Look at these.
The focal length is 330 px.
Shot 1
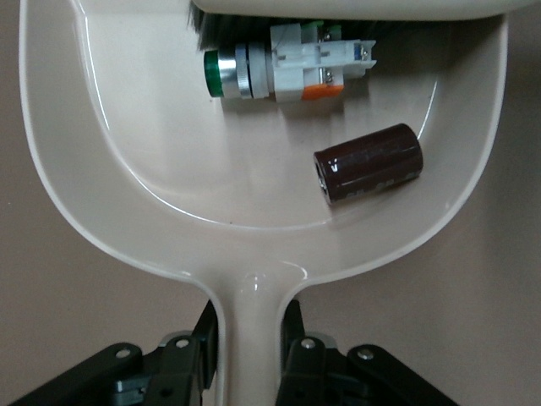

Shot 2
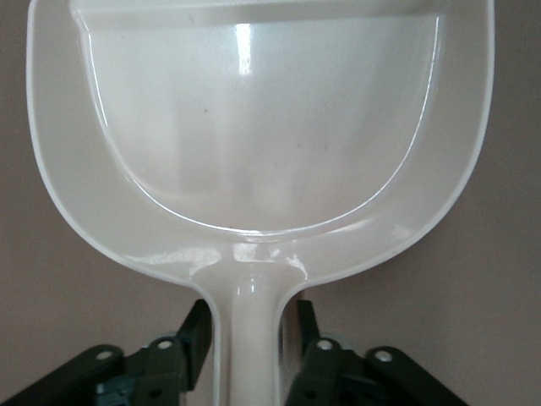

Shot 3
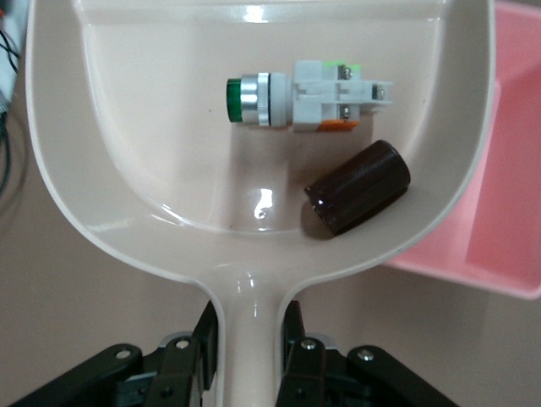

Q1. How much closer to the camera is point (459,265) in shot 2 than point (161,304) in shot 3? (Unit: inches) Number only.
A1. 6.9

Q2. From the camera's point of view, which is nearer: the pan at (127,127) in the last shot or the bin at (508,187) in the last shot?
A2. pan

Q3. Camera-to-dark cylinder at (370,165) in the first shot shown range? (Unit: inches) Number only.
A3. 7.4

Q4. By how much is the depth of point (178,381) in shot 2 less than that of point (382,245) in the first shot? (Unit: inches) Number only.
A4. 3.2

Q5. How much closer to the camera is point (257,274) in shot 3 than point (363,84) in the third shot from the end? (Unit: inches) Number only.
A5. 1.8

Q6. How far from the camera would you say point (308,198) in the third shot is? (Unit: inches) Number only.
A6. 8.0

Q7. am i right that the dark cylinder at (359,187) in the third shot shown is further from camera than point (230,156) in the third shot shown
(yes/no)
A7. No.

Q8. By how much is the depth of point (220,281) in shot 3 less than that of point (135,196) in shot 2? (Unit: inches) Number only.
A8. 1.7

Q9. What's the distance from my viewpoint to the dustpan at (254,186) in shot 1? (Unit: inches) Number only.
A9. 8.5

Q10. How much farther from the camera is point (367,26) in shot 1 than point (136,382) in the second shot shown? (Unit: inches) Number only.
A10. 3.0

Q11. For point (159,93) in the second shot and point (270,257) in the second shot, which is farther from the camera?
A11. point (159,93) in the second shot

